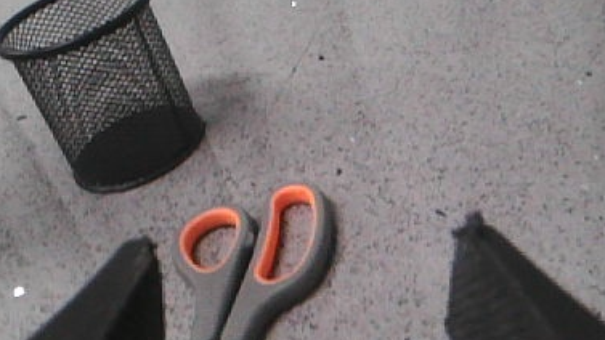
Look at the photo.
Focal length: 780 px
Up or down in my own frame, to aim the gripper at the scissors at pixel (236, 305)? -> down
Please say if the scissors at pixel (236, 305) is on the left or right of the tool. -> left
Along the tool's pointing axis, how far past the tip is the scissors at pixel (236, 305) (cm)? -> 18
